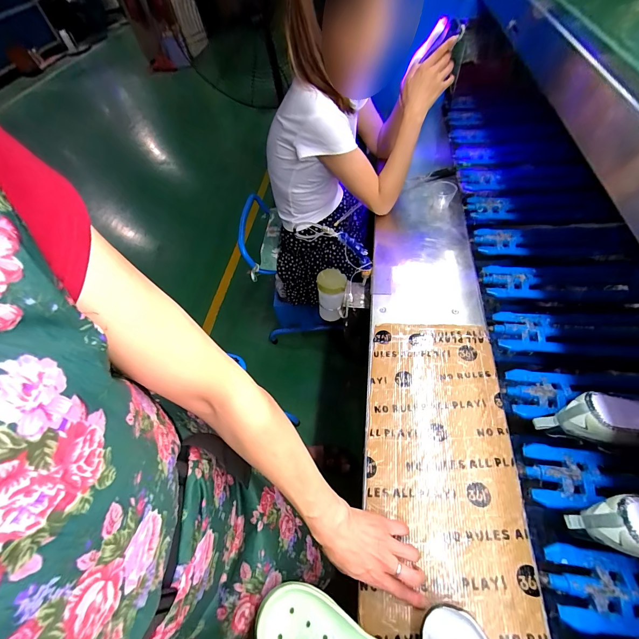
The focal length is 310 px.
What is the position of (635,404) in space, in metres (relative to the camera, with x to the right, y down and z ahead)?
(0.497, 0.134, 0.494)

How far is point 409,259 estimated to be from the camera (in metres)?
0.81

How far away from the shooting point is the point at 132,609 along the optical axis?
8.01 inches

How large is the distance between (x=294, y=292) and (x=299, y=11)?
0.74 m

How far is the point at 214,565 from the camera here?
0.35 metres

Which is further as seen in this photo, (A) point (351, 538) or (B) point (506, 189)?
(B) point (506, 189)

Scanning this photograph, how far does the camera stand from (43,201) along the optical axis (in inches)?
7.22

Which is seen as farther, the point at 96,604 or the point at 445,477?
the point at 445,477

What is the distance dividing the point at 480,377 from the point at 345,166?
1.952 feet

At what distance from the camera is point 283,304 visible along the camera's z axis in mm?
1412

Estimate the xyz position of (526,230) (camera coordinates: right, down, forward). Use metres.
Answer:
(0.564, -0.243, 0.857)

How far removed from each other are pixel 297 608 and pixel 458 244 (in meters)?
0.80

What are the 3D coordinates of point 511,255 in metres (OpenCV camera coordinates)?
(0.509, -0.169, 0.833)

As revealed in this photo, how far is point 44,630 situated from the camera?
0.490 feet

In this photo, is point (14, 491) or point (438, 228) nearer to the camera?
point (14, 491)

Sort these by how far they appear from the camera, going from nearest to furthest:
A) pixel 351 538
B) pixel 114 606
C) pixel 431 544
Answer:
pixel 114 606 < pixel 351 538 < pixel 431 544

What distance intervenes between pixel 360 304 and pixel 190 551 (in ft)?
1.96

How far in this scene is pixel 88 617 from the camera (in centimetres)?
16.9

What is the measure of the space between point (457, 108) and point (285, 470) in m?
1.67

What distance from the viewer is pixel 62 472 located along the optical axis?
0.15 meters

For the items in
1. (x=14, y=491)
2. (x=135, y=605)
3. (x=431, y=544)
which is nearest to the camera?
(x=14, y=491)

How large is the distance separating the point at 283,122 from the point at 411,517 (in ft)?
2.96

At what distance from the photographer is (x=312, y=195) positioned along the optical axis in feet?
3.20
